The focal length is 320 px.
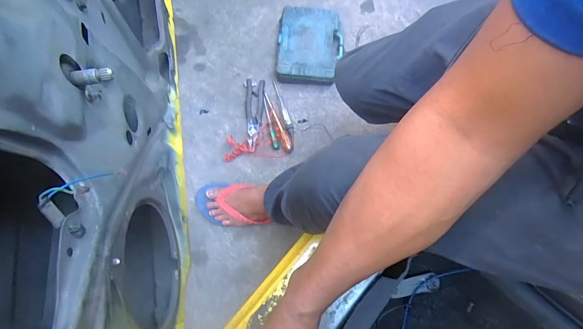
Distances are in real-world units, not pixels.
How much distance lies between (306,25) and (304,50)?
0.272 feet

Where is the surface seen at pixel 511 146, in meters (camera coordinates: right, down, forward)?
(0.154, -0.013, 0.223)

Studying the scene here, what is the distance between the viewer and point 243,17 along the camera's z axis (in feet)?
3.264

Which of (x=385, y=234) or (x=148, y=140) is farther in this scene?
(x=148, y=140)

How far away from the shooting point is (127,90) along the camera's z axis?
0.388 meters

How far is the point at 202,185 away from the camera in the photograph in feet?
2.747

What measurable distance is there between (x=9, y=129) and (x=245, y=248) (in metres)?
0.615

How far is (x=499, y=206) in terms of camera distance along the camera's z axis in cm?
30.0

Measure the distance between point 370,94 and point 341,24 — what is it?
535 millimetres

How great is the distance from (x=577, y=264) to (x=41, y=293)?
529mm

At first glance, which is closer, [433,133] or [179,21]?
[433,133]

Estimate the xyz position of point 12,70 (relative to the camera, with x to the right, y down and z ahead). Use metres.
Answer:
(-0.185, -0.062, 0.211)

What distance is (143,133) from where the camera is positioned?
0.421 metres

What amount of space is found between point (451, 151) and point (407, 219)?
0.064 meters

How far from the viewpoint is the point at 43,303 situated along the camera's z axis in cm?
33.9

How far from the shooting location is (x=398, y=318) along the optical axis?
56.1 centimetres

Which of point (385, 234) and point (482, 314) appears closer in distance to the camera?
point (385, 234)

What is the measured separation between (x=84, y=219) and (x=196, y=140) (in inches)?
25.14

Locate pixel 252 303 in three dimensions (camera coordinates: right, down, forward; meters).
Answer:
(-0.064, 0.224, 0.513)

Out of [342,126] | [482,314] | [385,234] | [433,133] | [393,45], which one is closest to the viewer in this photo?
[433,133]

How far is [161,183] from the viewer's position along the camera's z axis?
438 mm

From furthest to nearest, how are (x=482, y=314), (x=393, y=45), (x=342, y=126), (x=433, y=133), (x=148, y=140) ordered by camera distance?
(x=342, y=126), (x=482, y=314), (x=393, y=45), (x=148, y=140), (x=433, y=133)

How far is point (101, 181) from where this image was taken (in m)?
0.290
